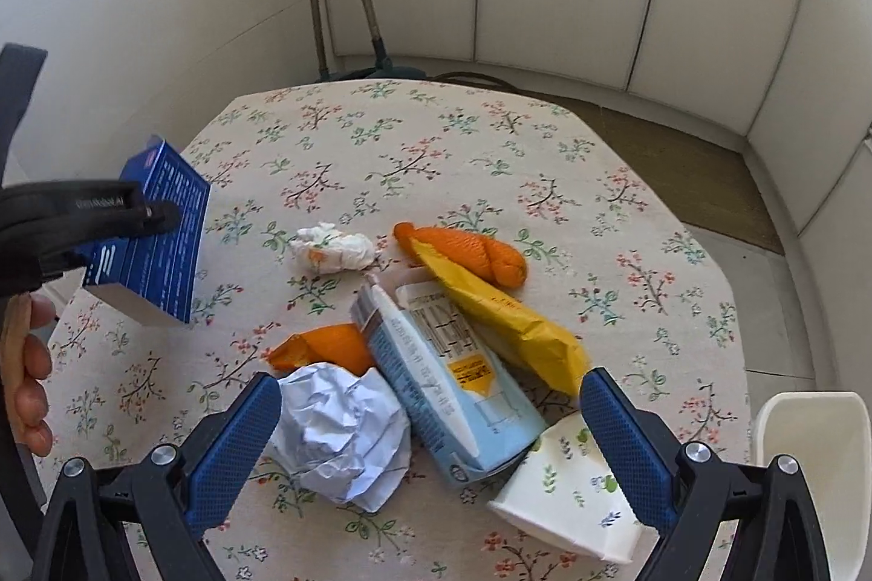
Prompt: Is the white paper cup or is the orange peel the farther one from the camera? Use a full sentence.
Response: Between the white paper cup and the orange peel, the greater distance from the camera belongs to the orange peel.

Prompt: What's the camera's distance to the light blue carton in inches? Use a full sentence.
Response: The light blue carton appears at a camera distance of 6.7 inches.

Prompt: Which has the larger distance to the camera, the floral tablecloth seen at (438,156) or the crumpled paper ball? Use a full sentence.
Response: Out of the floral tablecloth and the crumpled paper ball, the one further from the camera is the floral tablecloth.

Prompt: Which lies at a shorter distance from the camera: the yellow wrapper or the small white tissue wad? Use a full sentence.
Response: The yellow wrapper and the small white tissue wad differ in depth, and the closer of them is the yellow wrapper.

